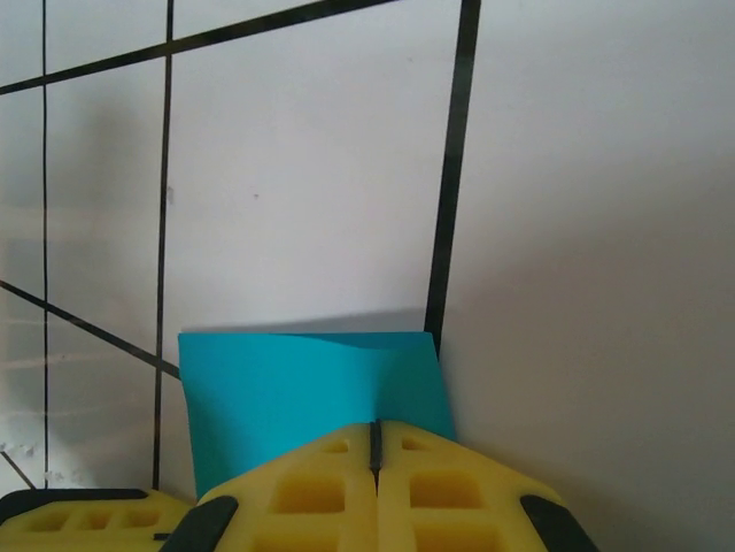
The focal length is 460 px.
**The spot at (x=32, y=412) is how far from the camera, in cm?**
22.8 cm

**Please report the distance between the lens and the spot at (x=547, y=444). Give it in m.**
0.077 m

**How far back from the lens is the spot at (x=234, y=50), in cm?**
11.9 cm

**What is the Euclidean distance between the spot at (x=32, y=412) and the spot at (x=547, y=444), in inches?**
10.0 in

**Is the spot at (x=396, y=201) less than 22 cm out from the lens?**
yes

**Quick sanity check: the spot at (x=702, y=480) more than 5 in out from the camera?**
no

